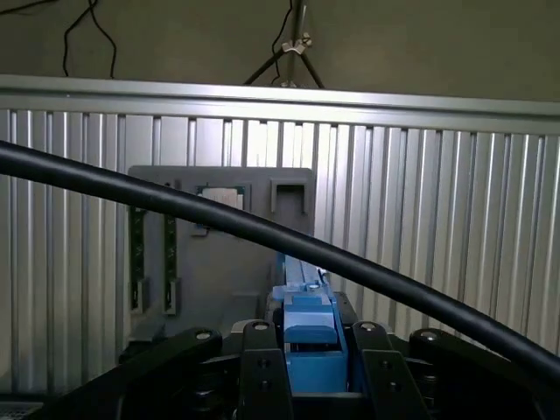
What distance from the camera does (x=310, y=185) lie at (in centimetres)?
38.4

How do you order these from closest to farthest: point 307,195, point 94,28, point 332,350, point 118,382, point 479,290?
1. point 118,382
2. point 332,350
3. point 307,195
4. point 479,290
5. point 94,28

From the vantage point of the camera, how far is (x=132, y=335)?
0.360 meters

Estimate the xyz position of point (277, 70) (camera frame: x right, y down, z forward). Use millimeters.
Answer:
(-6, -446, 1067)

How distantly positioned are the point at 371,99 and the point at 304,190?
13.3cm

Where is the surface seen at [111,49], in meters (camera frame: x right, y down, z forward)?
(-0.601, -0.587, 1.217)

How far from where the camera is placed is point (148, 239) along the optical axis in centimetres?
38.1

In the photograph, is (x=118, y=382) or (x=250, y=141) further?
(x=250, y=141)

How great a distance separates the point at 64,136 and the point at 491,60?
1.448m

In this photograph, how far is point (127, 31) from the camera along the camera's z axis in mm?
1222

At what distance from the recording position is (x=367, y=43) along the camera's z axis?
4.134 ft

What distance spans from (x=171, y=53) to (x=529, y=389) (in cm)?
137.7

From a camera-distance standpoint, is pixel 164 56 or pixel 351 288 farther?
pixel 164 56

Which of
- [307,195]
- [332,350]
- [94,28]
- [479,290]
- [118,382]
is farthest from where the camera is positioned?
[94,28]

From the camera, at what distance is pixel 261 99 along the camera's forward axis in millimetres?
383

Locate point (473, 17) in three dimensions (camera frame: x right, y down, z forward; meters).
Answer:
(0.725, -0.732, 1.271)

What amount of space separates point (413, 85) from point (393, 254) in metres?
1.077

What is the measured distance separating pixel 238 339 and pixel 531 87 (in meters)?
1.589

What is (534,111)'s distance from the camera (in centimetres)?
39.1

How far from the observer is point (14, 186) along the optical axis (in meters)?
0.383

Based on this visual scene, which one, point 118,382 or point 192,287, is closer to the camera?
point 118,382

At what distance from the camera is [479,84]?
127.1 cm

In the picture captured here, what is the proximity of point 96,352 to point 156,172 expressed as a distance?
22.1cm
